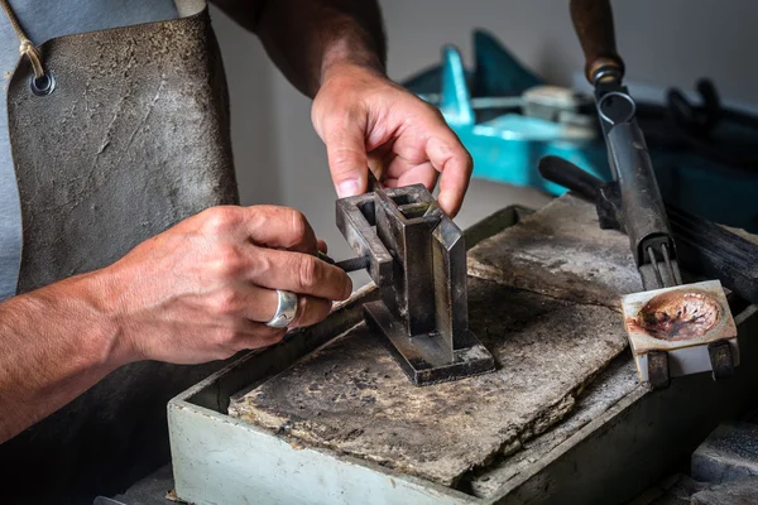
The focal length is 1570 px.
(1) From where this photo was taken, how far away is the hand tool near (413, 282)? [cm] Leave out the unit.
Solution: 77.4
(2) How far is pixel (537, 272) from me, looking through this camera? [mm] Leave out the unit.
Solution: 878
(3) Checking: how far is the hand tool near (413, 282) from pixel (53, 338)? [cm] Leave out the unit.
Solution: 17.6
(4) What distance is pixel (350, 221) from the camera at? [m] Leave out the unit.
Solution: 0.783
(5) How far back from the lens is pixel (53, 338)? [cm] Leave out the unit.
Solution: 73.7
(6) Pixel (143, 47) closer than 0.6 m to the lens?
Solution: no
